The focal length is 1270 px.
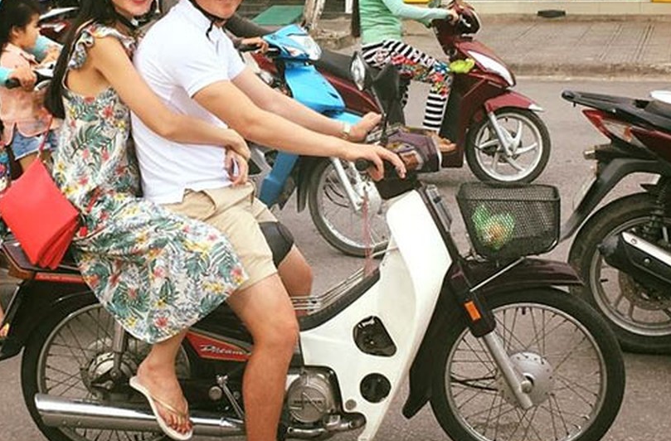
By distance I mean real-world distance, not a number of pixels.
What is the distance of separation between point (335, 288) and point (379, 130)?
1.82 ft

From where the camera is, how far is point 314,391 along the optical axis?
158 inches

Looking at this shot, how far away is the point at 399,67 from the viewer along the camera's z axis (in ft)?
27.1

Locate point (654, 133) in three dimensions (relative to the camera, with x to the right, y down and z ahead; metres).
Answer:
(1.28, -0.35, 5.18)

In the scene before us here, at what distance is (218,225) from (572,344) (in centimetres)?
122

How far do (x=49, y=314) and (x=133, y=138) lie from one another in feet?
2.22

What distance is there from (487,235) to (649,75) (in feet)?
33.1

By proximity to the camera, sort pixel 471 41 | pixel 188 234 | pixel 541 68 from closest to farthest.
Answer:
1. pixel 188 234
2. pixel 471 41
3. pixel 541 68

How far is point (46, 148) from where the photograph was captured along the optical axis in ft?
13.8

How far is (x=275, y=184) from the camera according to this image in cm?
683

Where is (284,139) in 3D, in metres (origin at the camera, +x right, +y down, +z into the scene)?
(-0.15, -0.24, 3.73)

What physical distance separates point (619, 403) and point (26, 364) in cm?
195

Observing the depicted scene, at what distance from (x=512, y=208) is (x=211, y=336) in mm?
1027

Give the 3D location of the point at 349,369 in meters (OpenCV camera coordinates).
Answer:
(0.04, 0.47, 4.01)

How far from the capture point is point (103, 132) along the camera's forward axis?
3959 millimetres

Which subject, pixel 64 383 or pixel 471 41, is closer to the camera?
pixel 64 383

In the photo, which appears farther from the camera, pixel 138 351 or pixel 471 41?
pixel 471 41

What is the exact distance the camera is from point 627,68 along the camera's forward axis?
13641 millimetres

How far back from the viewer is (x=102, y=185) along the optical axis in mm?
3930

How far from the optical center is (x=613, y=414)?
13.7 ft

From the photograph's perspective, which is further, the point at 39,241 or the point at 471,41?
the point at 471,41

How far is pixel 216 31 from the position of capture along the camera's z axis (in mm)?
3911

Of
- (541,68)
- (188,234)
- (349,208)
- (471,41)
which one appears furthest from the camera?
(541,68)
